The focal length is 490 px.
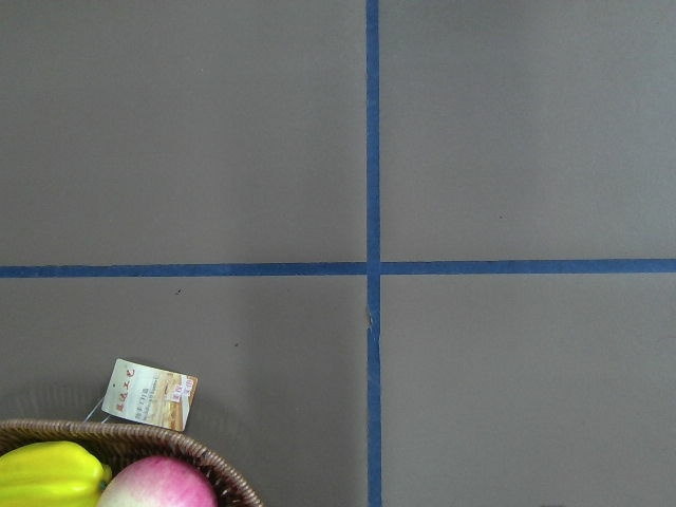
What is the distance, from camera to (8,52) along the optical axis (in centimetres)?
43.4

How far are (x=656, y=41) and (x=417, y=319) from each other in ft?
0.888

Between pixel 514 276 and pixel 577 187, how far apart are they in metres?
0.080

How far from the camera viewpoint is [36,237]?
419mm

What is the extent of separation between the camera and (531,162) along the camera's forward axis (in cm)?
36.6

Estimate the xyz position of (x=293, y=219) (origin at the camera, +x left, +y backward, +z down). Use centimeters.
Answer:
(3.7, -38.9, -2.6)

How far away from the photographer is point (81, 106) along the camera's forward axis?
420 millimetres

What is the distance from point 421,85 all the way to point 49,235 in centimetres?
33.5

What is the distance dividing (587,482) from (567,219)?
0.621ft

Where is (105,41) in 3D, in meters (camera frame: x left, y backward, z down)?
(0.202, -0.421, -0.182)

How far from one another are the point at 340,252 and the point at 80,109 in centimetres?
25.9

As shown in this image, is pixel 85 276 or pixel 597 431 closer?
pixel 597 431

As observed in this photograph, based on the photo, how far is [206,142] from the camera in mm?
402

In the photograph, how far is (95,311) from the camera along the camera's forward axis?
407 millimetres

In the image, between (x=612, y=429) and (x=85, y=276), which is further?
(x=85, y=276)

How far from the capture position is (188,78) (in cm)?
40.8

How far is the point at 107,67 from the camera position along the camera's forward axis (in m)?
0.419

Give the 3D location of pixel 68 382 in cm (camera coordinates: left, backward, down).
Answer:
(22.6, -40.6, 10.9)

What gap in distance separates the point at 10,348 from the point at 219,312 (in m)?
0.189

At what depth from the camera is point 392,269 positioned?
1.232ft

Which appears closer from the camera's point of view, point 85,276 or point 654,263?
point 654,263
